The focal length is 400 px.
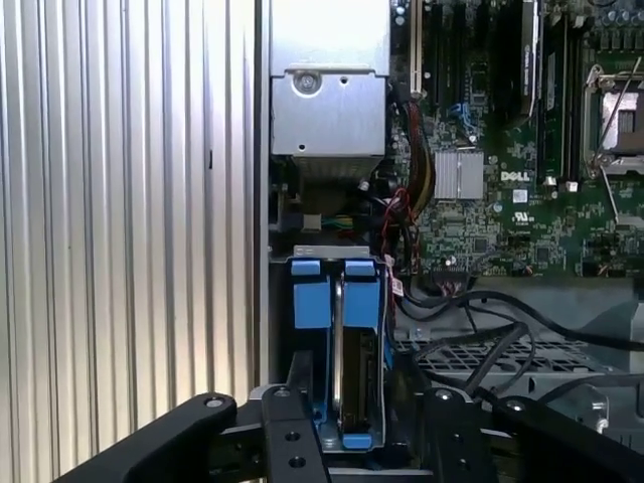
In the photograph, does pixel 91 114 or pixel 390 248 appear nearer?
pixel 390 248

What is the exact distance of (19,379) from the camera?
381 millimetres

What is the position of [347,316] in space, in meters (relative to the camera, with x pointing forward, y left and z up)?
(0.232, -0.015, -0.040)

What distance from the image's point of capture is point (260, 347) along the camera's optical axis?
0.724ft

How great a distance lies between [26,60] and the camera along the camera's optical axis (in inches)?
14.73

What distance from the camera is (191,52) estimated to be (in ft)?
1.237

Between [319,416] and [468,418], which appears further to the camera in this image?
[319,416]

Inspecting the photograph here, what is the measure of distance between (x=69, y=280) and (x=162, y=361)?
0.119 meters

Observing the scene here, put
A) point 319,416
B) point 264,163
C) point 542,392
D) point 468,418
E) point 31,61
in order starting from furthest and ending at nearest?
point 31,61
point 542,392
point 319,416
point 264,163
point 468,418

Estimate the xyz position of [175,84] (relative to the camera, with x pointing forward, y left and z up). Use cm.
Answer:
(37.8, 13.9, 15.5)

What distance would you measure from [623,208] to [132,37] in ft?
1.599

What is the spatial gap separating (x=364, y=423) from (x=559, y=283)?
259mm

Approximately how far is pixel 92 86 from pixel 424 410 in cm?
41.4

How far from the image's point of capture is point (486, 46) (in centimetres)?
35.6

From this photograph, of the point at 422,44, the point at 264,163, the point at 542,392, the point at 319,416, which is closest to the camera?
the point at 264,163

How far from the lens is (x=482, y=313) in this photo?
14.93 inches

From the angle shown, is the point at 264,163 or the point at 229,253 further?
the point at 229,253

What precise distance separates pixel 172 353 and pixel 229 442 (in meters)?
0.315

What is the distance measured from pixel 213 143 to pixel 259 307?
0.220 meters

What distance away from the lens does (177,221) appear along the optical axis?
0.381 meters

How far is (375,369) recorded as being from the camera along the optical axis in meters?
0.238

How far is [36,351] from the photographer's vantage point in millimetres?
380

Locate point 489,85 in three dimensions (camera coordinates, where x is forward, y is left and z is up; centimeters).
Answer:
(35.7, -15.2, 14.6)
